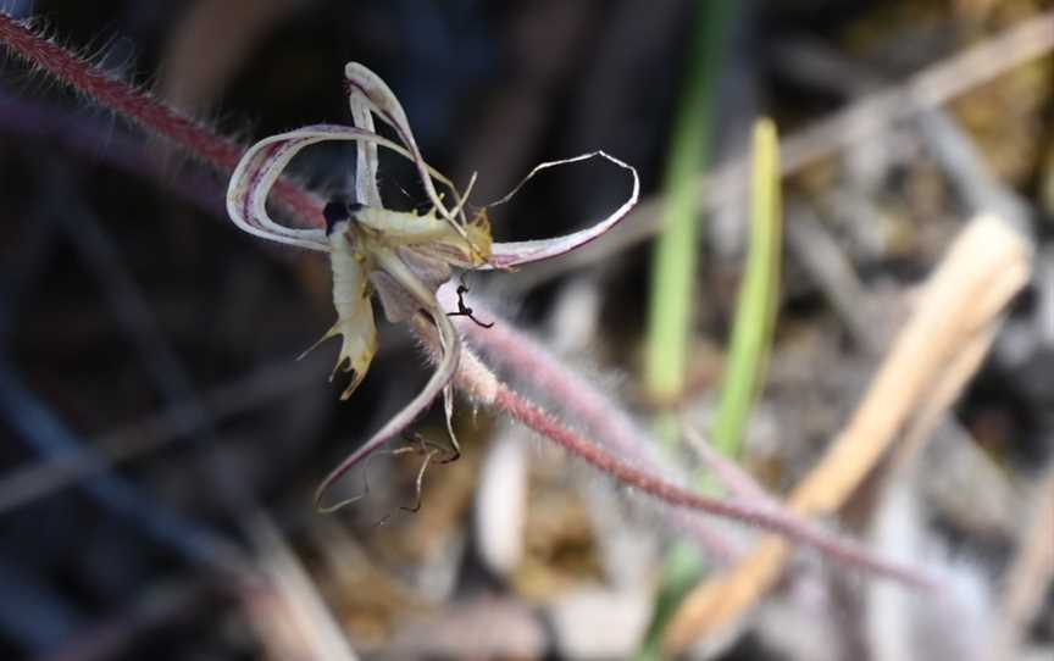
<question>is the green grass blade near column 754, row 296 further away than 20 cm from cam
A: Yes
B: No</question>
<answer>B: No</answer>
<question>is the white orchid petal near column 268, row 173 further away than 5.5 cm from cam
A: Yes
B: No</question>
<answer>A: Yes</answer>
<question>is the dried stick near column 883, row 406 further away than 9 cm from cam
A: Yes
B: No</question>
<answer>A: Yes</answer>
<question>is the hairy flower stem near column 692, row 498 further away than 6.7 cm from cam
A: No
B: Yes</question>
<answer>B: Yes</answer>
